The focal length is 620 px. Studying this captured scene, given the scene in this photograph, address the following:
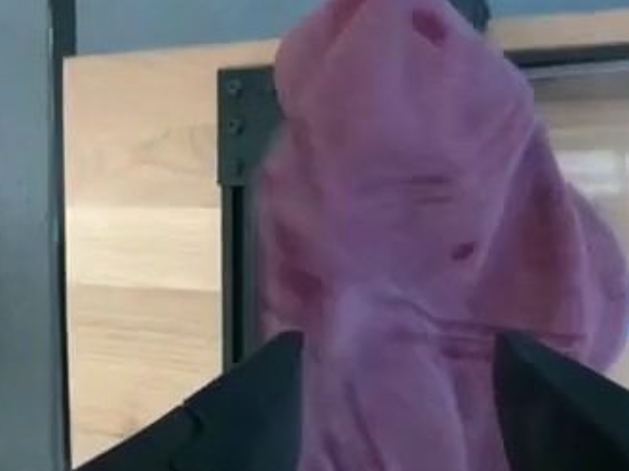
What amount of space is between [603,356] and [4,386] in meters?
1.454

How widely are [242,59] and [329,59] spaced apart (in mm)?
177

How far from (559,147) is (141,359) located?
25.7 cm

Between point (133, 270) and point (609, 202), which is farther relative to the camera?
point (133, 270)

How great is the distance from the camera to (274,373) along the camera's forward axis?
3.40 inches

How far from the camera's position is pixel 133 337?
364 mm

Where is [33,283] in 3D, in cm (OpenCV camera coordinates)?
(-61.3, 10.6, 134.7)

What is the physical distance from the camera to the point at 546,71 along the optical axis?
11.15 inches

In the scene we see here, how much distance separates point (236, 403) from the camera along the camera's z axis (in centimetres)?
7.5

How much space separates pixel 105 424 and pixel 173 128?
18.4cm

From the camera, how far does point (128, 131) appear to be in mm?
363

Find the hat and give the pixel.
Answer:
[417,232]

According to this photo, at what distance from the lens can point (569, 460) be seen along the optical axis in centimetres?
7.2

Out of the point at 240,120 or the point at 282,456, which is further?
the point at 240,120

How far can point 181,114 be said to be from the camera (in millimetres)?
352

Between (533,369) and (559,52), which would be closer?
(533,369)

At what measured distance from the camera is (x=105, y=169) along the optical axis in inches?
14.53

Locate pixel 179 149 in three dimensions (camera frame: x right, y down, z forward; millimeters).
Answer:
(-76, -49, 353)
